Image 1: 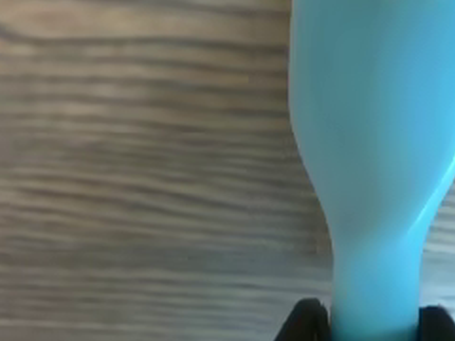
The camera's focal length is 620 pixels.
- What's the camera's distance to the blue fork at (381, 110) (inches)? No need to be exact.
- 4 in
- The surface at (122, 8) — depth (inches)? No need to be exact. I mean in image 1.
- 7 in
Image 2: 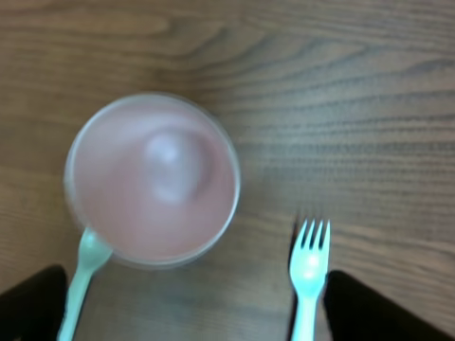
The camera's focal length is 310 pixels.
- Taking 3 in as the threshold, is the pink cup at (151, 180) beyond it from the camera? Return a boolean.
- True
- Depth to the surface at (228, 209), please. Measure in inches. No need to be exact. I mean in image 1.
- 7 in
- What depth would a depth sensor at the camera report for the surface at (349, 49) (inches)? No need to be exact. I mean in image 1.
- 4 in
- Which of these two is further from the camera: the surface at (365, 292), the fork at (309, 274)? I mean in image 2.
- The fork at (309, 274)
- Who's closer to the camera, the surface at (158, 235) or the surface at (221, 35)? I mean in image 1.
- The surface at (221, 35)
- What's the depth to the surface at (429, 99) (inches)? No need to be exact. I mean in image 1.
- 4 in
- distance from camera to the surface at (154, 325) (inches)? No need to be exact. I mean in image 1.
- 8 in
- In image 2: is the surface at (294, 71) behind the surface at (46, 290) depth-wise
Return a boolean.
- True
